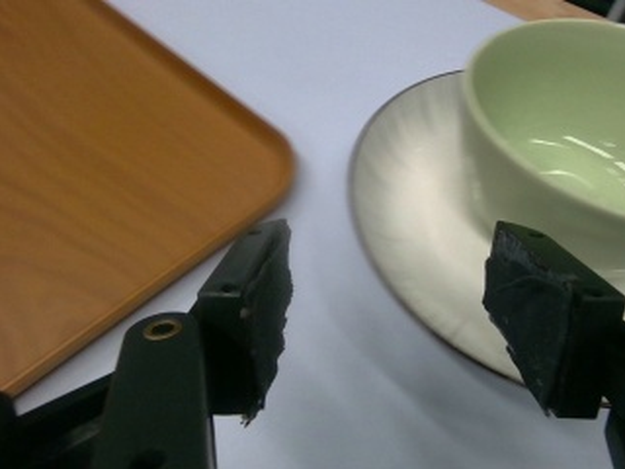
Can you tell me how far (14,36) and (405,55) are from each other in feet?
0.882

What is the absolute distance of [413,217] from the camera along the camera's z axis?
0.201 m

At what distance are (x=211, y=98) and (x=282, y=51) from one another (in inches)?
2.76

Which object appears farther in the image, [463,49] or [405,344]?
[463,49]

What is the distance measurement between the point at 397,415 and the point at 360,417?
1.4 centimetres

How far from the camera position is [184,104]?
261 mm

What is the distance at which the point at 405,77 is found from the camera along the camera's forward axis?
279 mm

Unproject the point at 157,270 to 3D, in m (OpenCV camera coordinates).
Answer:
(-0.069, 0.016, 0.196)

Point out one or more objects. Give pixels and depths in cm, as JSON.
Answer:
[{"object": "white saucer", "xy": [411, 225], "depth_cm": 19.8}, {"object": "pale green cup", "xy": [608, 137], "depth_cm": 21.5}, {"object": "wooden tray", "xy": [51, 176], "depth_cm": 23.0}]

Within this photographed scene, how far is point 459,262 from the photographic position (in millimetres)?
189

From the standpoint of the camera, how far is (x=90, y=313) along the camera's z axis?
185mm

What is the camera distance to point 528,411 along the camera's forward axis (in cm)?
15.8

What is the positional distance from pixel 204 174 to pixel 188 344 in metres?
0.173

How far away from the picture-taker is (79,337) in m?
0.174

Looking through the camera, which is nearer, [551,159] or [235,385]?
[235,385]

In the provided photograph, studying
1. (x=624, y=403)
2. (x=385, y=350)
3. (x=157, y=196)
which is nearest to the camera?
(x=624, y=403)

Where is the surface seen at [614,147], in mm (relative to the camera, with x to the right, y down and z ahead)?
(163, -47, 216)

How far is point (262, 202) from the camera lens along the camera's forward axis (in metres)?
0.212
